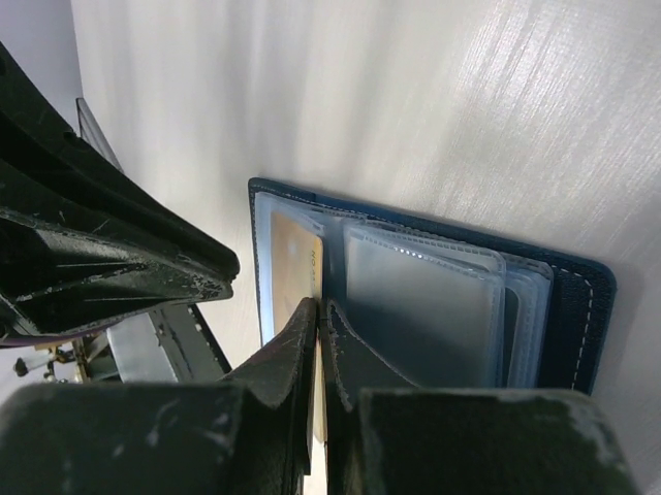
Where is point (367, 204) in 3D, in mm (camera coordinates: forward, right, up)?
(138, 13, 16)

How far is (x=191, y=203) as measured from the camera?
0.290 meters

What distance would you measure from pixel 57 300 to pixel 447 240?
160 mm

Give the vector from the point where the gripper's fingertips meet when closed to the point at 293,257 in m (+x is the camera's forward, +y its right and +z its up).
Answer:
(0.018, -0.011, 0.018)

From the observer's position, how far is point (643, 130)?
7.4 centimetres

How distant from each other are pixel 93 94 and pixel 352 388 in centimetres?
60.4

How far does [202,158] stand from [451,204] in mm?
190

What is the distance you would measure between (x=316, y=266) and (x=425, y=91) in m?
0.070

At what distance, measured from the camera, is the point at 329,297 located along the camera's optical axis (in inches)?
6.04

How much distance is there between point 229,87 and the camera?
0.205 m

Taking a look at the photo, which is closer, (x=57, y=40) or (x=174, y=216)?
(x=174, y=216)

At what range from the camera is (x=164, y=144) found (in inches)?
12.36

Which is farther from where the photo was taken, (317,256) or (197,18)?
(197,18)

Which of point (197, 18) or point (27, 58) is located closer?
point (197, 18)

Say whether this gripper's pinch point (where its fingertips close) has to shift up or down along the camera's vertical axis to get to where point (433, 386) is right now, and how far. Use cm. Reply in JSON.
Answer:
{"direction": "down", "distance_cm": 2.1}

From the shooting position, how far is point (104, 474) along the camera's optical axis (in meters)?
0.029

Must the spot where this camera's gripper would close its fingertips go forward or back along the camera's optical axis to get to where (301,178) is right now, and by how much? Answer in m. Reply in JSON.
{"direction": "forward", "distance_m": 0.020}

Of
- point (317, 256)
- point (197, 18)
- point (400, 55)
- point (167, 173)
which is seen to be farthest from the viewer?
point (167, 173)

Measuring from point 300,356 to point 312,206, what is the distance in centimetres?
7.8

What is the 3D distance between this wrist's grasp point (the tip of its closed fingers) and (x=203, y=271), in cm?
5.1

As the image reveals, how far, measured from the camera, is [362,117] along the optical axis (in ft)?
0.435

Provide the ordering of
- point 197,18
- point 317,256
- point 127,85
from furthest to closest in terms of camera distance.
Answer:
point 127,85 → point 197,18 → point 317,256

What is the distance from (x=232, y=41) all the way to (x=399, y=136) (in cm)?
11.9

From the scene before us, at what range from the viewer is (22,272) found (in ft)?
0.508

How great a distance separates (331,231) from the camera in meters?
0.148

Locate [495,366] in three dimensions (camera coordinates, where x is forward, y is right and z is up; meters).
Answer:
(0.105, 0.043, -0.030)

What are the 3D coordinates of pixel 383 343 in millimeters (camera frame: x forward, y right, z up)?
(137, 18, -32)
